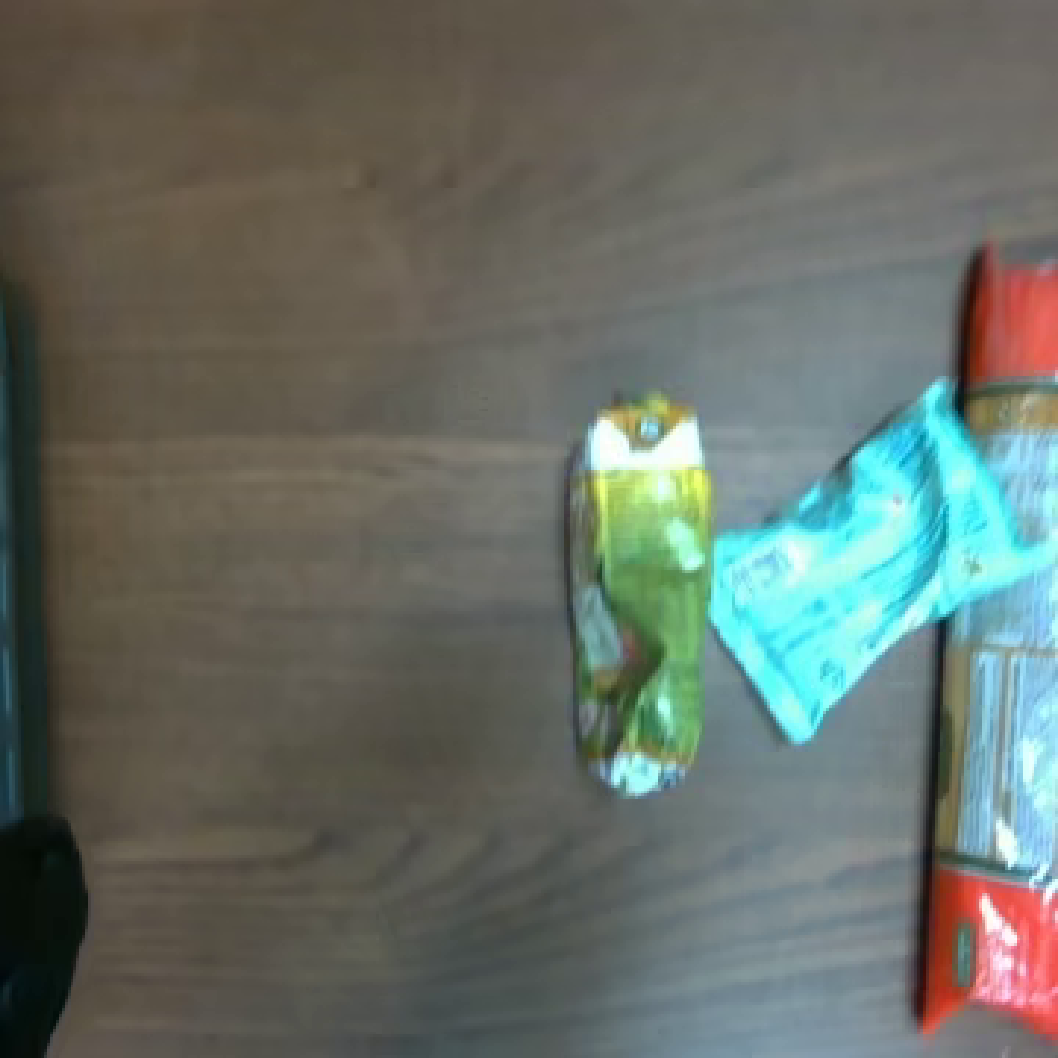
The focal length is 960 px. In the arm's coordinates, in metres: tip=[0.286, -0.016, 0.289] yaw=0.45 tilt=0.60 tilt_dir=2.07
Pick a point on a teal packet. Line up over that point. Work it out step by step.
Teal packet: pixel (894, 542)
Spot straight below the gripper: (590, 721)
Gap right in the image ≈ 0.115 m
Gap up in the image ≈ 0.069 m
Image right, in the arm's axes = (cos(yaw), sin(yaw)) = (cos(0.45), sin(0.45)) = (0.900, 0.435)
Image up, in the arm's axes = (-sin(yaw), cos(yaw)) = (-0.435, 0.900)
Move = gap right × image right + gap up × image up = 0.115 × (0.900, 0.435) + 0.069 × (-0.435, 0.900) = (0.073, 0.112) m
Goal = tip + move = (0.286, -0.016) + (0.073, 0.112) = (0.359, 0.096) m
Distance to move = √(0.073² + 0.112²) = 0.134 m
Lined up before the move (within 0.02 m)? 0.134 ≥ 0.02, so no
